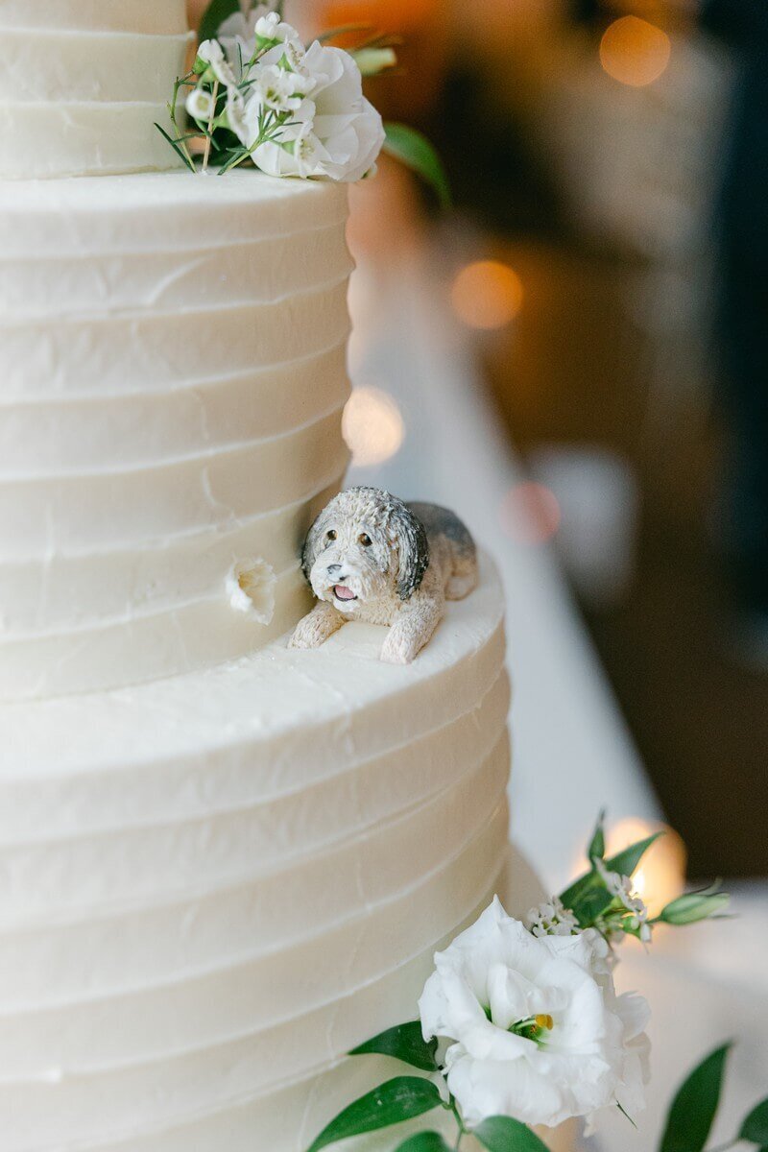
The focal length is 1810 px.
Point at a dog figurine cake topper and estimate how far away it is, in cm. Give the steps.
Position in the image: (385, 568)
Opposite edges: (313, 588), (472, 545)
Size in pixels = sqrt((472 - 313)^2 + (588 - 545)^2) = 165 px
True size: about 4.1 cm
Depth = focal length * true size / size in pixels = 1810 * 4.1 / 165 = 45.0 cm
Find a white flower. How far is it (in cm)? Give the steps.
Position in the image: (532, 1023)
Opposite edges: (435, 956), (640, 1099)
Size in pixels = sqrt((640 - 435)^2 + (1099 - 956)^2) = 250 px
True size: about 6.0 cm
Depth = focal length * true size / size in pixels = 1810 * 6.0 / 250 = 43.4 cm
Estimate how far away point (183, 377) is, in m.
0.42
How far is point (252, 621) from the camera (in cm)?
45.1
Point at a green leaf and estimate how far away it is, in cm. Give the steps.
Position in the image: (594, 886)
Opposite edges: (572, 911), (660, 831)
Size in pixels = sqrt((660 - 572)^2 + (911 - 831)^2) = 119 px
True size: about 3.4 cm
Depth = focal length * true size / size in pixels = 1810 * 3.4 / 119 = 51.7 cm
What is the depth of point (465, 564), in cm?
50.8
